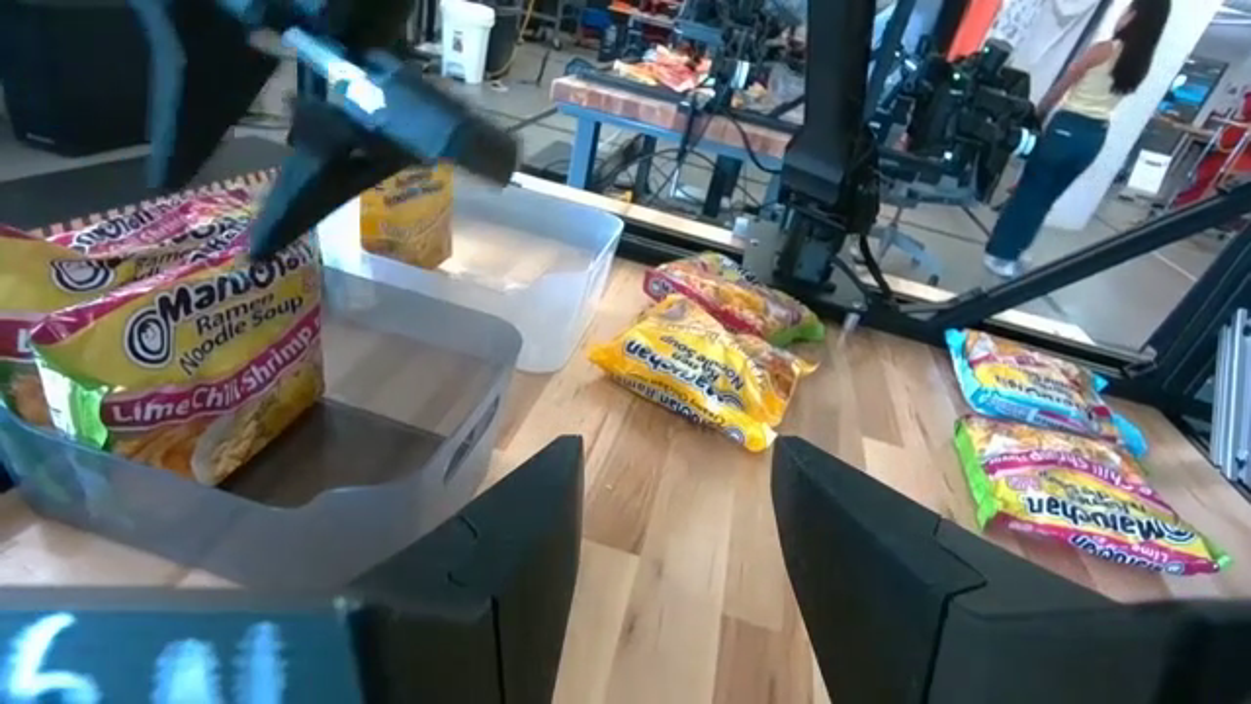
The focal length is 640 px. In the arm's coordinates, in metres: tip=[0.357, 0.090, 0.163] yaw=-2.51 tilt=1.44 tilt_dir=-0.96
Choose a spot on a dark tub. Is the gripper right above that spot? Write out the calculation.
Dark tub: pixel (372, 423)
Spot straight below the gripper: below the image
Gap right in the image: about -0.131 m
Gap up in the image: about 0.212 m
Image right, in the arm's axes = (cos(yaw), sin(yaw)) = (cos(-2.51), sin(-2.51)) = (-0.807, -0.590)
Image up, in the arm's axes = (-sin(yaw), cos(yaw)) = (0.590, -0.807)
Move = gap right * image right + gap up * image up = -0.131 * (-0.807, -0.590) + 0.212 * (0.590, -0.807) = (0.231, -0.094) m
New position = tip + move = (0.357, 0.090) + (0.231, -0.094) = (0.588, -0.004) m
Distance to move = sqrt(0.231^2 + (-0.094)^2) = 0.249 m
Lined up (within 0.02 m)? 0.249 >= 0.02, so no
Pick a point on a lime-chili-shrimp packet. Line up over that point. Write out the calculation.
Lime-chili-shrimp packet: pixel (169, 335)
Spot straight below the gripper: below the image
Gap right in the image: about -0.182 m
Gap up in the image: about 0.134 m
Image right, in the arm's axes = (cos(yaw), sin(yaw)) = (cos(-2.51), sin(-2.51)) = (-0.807, -0.590)
Image up, in the arm's axes = (-sin(yaw), cos(yaw)) = (0.590, -0.807)
Move = gap right * image right + gap up * image up = -0.182 * (-0.807, -0.590) + 0.134 * (0.590, -0.807) = (0.226, -0.001) m
New position = tip + move = (0.357, 0.090) + (0.226, -0.001) = (0.583, 0.089) m
Distance to move = sqrt(0.226^2 + (-0.001)^2) = 0.226 m
Lined up to begin with (within 0.02 m)? 0.226 >= 0.02, so no
